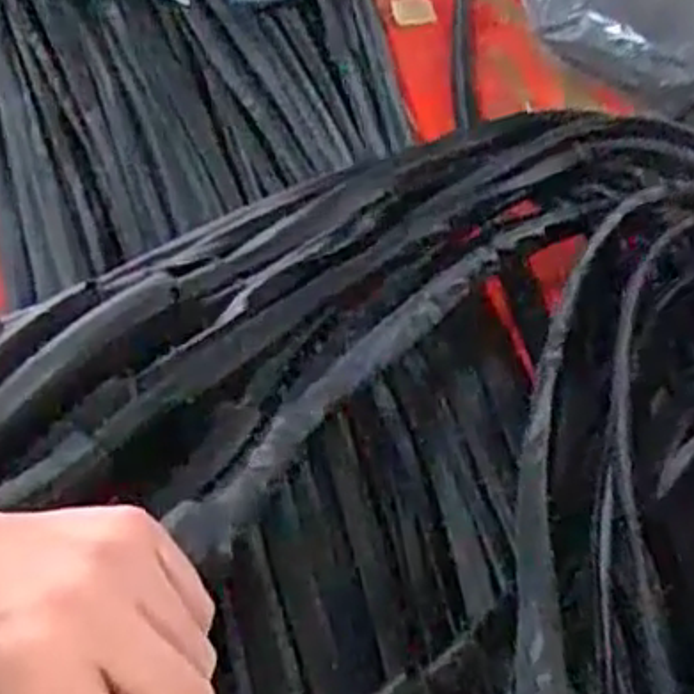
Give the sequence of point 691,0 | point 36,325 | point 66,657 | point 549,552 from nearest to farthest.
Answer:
point 66,657 < point 549,552 < point 36,325 < point 691,0

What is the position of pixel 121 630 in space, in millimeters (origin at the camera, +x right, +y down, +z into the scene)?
(-72, 90, 342)

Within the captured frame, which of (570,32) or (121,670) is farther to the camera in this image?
(570,32)

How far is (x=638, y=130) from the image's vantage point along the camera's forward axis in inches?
30.37

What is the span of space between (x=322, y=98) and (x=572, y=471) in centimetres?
47.3

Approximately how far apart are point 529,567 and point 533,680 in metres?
0.066

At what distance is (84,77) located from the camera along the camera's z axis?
0.932 metres

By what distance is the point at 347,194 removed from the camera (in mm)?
750

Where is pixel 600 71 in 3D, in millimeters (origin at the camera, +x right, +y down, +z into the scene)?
(231, -250, 934)

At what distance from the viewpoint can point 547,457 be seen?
0.644 meters

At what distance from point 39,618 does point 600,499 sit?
403 millimetres

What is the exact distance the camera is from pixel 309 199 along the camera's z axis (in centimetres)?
75.3

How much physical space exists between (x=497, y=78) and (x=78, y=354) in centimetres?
50.5

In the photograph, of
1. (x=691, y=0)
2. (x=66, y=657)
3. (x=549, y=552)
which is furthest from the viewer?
(x=691, y=0)

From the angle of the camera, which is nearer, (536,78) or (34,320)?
(34,320)

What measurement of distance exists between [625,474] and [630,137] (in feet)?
0.856

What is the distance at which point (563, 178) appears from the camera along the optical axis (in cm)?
75.0

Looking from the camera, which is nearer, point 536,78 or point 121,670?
point 121,670

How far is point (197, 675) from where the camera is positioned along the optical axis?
1.162ft

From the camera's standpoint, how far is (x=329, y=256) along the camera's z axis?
0.721 meters

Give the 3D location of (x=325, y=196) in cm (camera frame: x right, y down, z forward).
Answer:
(-1.5, -10.9, 74.9)

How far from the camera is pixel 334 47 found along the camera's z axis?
963mm

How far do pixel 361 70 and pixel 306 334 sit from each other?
369mm
